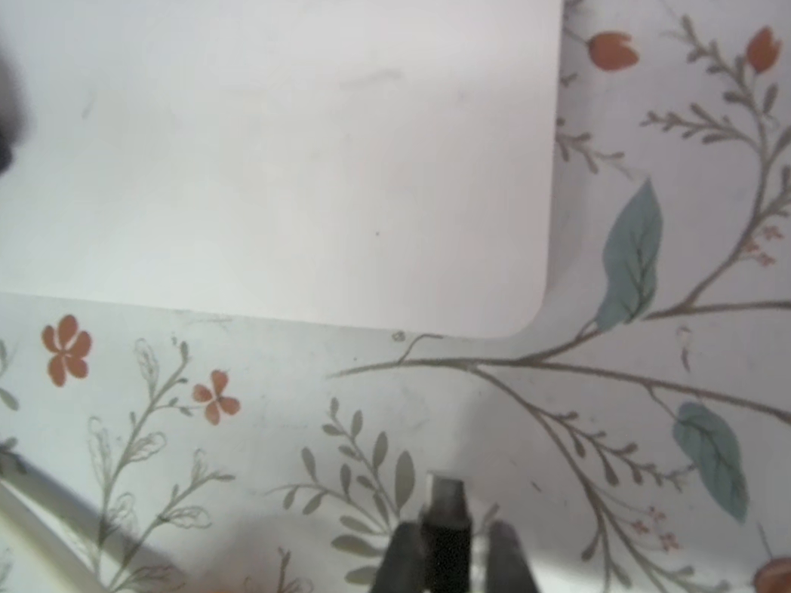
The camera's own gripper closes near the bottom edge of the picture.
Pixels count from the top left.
### fingers to the plug at (446,525) how far
5 mm

